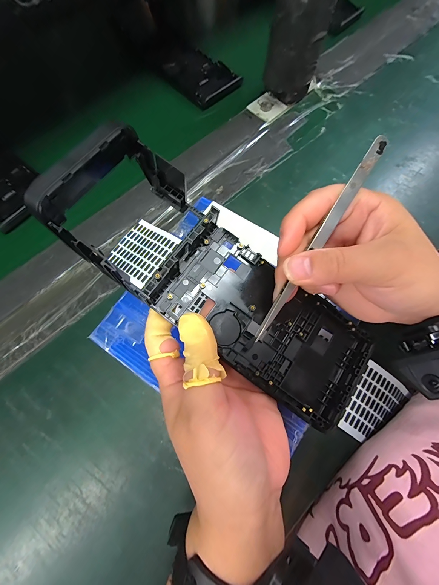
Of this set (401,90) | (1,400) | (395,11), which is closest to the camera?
(1,400)

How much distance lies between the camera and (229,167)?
0.998ft

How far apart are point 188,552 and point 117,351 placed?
0.15m

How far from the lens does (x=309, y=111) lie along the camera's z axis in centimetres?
33.7

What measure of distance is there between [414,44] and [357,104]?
0.17m

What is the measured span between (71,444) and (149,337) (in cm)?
13.8

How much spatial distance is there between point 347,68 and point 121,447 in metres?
0.55

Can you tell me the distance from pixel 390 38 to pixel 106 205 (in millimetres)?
504

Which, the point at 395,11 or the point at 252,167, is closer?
the point at 252,167

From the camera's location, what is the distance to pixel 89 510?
0.644 feet

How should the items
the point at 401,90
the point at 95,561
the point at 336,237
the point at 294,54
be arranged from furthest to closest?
1. the point at 401,90
2. the point at 294,54
3. the point at 95,561
4. the point at 336,237

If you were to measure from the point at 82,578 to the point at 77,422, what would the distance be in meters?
0.10

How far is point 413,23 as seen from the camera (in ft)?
1.34

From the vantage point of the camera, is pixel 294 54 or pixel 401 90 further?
pixel 401 90

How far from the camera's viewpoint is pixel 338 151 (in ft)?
1.04

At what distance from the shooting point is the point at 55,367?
23.1cm

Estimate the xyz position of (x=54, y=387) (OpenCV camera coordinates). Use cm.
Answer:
(-15.0, 8.6, 22.7)

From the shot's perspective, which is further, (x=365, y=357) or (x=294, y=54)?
(x=294, y=54)

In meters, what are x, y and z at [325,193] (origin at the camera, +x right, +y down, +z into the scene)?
(0.060, -0.057, 0.142)

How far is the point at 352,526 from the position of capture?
0.16m

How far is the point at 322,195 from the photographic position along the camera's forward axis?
14.2 cm

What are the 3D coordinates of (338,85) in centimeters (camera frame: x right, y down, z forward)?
(17.0, -29.7, 35.8)

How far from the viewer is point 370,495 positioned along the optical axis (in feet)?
0.54
